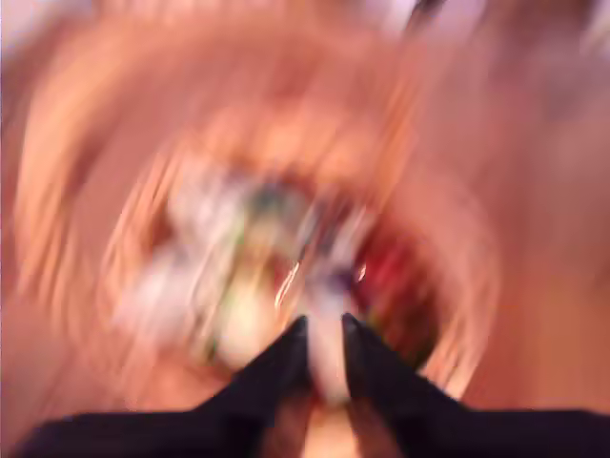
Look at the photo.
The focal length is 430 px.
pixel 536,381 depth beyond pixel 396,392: 22.1 centimetres
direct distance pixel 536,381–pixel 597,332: 6.2 centimetres
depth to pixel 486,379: 30.9 centimetres
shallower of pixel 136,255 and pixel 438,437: pixel 438,437
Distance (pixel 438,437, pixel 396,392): 3.0 centimetres
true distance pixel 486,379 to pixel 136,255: 25.2 centimetres
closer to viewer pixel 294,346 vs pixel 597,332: pixel 294,346
